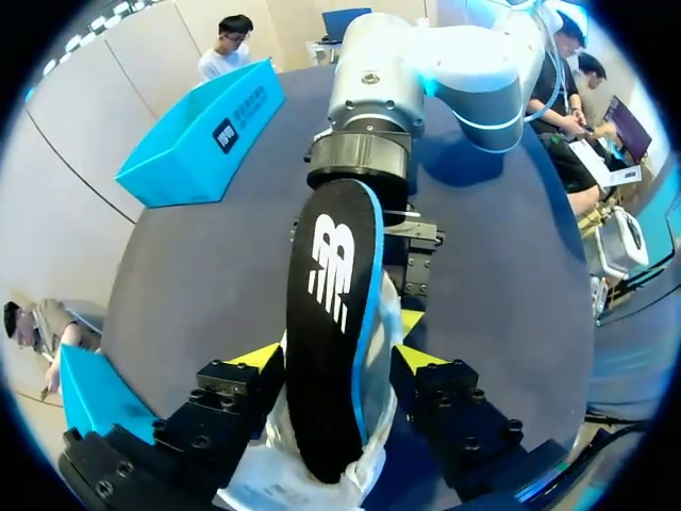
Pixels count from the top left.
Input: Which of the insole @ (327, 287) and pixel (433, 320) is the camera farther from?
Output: pixel (433, 320)
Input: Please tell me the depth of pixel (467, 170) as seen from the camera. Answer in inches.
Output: 12 inches
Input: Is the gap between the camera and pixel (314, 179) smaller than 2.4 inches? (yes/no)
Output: no
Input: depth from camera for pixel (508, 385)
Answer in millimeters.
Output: 170 millimeters
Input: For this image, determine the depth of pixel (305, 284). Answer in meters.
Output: 0.13 meters
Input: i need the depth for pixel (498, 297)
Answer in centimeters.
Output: 21 centimeters
